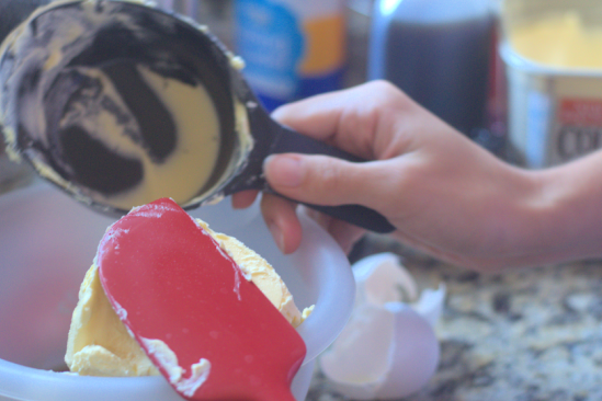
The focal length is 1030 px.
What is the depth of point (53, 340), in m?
0.52
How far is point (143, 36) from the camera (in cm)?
49.6
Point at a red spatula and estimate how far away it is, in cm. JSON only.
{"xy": [216, 335], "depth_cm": 39.8}
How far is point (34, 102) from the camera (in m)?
0.49
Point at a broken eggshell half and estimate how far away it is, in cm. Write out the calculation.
Pixel: (385, 334)
Edge pixels: (367, 400), (398, 258)
Size in the image = √((398 - 367)² + (400 - 258)²) = 145 px
True size ≈ 7.2 cm
Distance = focal length · true size / size in the image = 1030 · 7.2 / 145 = 51.1 cm
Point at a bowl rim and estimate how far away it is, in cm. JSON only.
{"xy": [83, 387], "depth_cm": 38.3}
